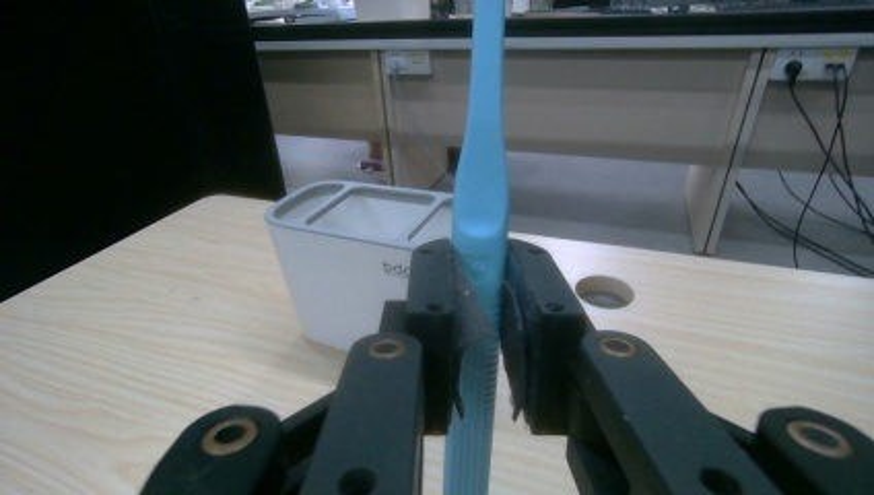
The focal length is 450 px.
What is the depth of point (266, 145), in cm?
133.4
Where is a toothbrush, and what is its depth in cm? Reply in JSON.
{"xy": [481, 203], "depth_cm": 9.5}
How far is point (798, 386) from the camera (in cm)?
29.4
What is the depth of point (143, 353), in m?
0.36
